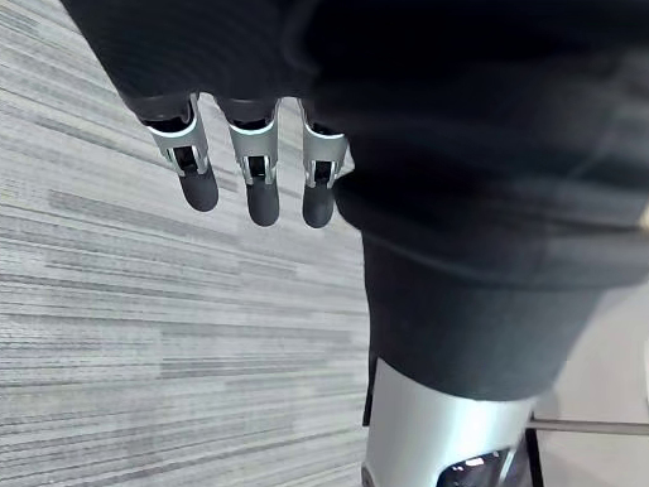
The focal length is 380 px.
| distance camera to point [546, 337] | 6.7 centimeters |
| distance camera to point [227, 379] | 64.4 centimeters |
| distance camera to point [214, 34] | 7.2 centimeters |
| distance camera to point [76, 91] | 56.6 centimeters |
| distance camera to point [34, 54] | 53.9 centimeters |
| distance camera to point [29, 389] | 46.6 centimeters |
